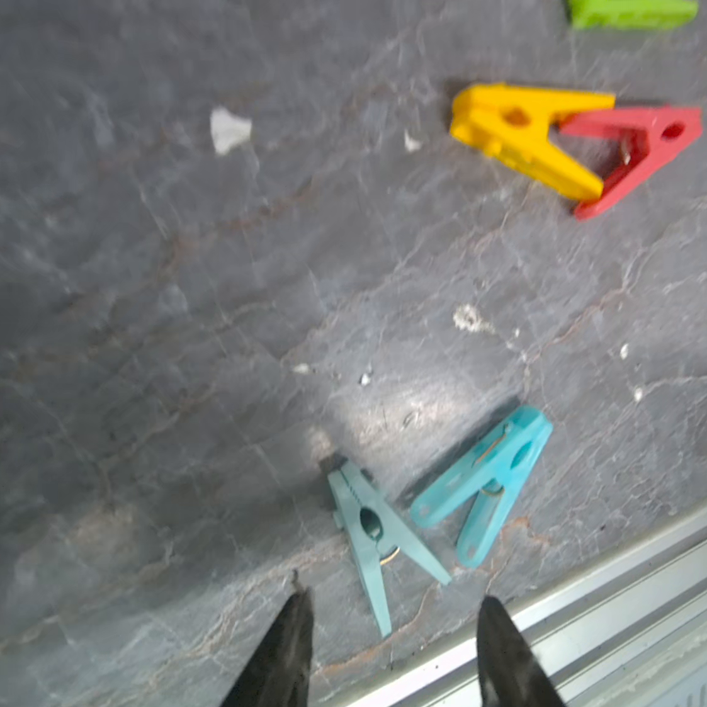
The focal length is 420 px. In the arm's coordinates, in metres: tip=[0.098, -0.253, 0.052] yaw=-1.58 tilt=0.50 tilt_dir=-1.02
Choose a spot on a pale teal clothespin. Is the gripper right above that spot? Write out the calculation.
Pale teal clothespin: at (374, 524)
Going straight down, the gripper lands at: (345, 537)
Error right in the picture ≈ 0.011 m
Error up in the picture ≈ 0.000 m
Picture right, in the arm's axes = (cos(yaw), sin(yaw)) = (cos(-1.58), sin(-1.58)) = (-0.009, -1.000)
Picture up, in the arm's axes = (-sin(yaw), cos(yaw)) = (1.000, -0.009)
Move = error right · picture right + error up · picture up = 0.011 · (-0.009, -1.000) + 0.000 · (1.000, -0.009) = (0.000, -0.011) m
Goal = tip + move = (0.098, -0.253) + (0.000, -0.011) = (0.098, -0.264) m
Length of the move = √(0.000² + (-0.011)²) = 0.011 m
Lined up (within 0.02 m)? 0.011 < 0.02, so yes
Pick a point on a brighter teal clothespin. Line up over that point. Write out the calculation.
Brighter teal clothespin: at (489, 471)
Going straight down, the gripper lands at: (345, 537)
Error right in the picture ≈ 0.050 m
Error up in the picture ≈ 0.010 m
Picture right, in the arm's axes = (cos(yaw), sin(yaw)) = (cos(-1.58), sin(-1.58)) = (-0.009, -1.000)
Picture up, in the arm's axes = (-sin(yaw), cos(yaw)) = (1.000, -0.009)
Move = error right · picture right + error up · picture up = 0.050 · (-0.009, -1.000) + 0.010 · (1.000, -0.009) = (0.010, -0.050) m
Goal = tip + move = (0.098, -0.253) + (0.010, -0.050) = (0.108, -0.303) m
Length of the move = √(0.010² + (-0.050)²) = 0.051 m
Already lined up (within 0.02 m)? 0.051 ≥ 0.02, so no
